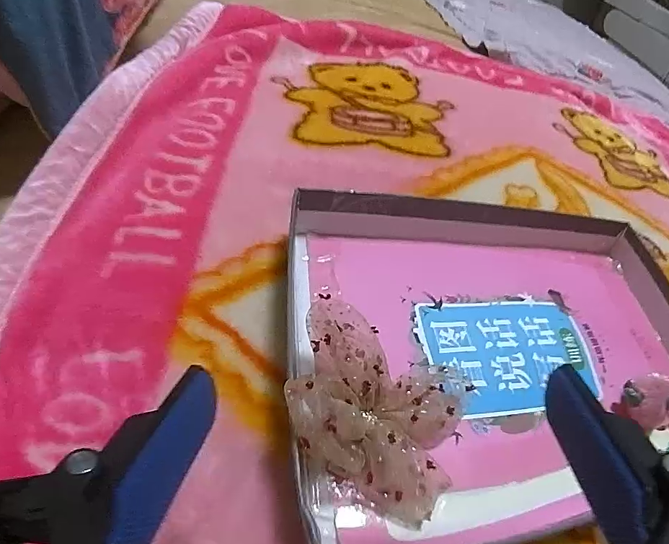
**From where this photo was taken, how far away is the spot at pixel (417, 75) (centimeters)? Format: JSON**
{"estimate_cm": 55}

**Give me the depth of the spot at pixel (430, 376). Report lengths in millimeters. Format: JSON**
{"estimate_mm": 226}

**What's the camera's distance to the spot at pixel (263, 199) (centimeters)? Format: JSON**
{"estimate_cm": 34}

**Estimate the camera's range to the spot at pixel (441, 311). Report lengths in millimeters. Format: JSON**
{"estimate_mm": 287}

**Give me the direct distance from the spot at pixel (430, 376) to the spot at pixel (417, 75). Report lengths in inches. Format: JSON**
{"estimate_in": 18}

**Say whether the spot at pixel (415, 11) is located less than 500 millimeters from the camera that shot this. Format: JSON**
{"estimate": false}

